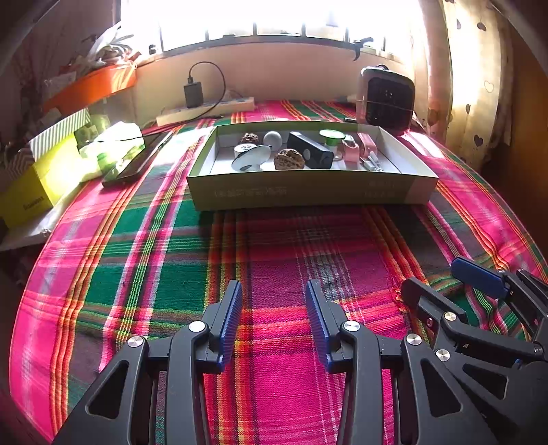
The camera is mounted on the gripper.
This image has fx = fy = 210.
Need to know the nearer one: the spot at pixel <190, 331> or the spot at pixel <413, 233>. spot at pixel <190, 331>
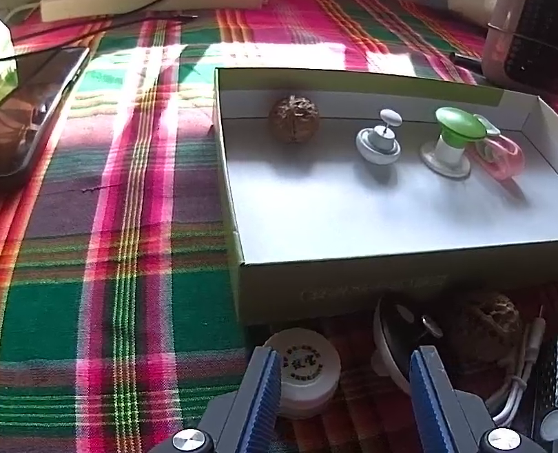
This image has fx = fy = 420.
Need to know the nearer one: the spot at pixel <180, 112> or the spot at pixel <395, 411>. spot at pixel <395, 411>
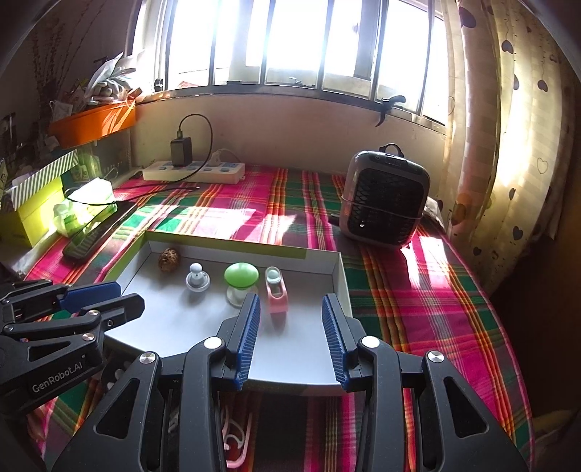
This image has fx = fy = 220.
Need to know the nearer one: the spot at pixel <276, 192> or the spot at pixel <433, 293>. spot at pixel <433, 293>
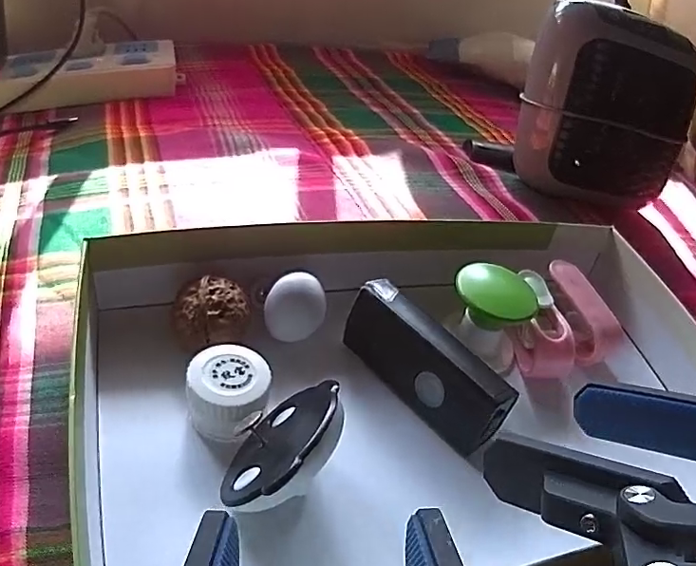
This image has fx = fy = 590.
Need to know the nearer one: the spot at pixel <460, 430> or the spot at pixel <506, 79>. spot at pixel <460, 430>
